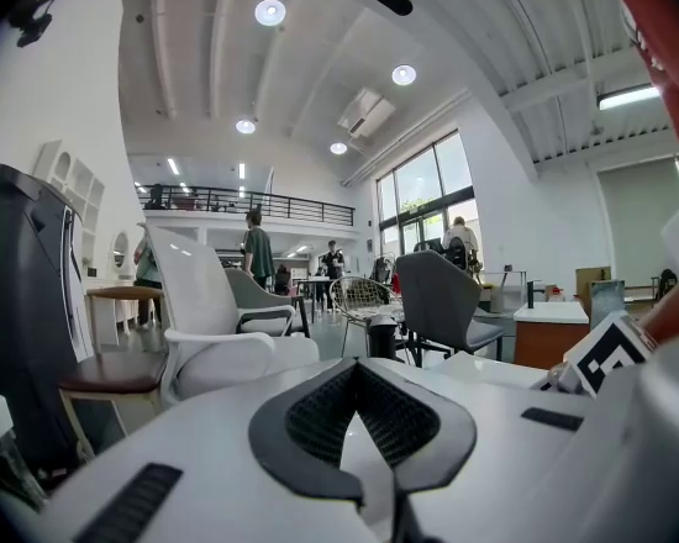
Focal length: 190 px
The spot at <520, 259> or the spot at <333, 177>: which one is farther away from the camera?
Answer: the spot at <333, 177>
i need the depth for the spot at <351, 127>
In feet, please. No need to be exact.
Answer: 13 feet
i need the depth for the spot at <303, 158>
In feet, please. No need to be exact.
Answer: 17 feet
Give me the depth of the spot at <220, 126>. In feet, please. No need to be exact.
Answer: 13 feet
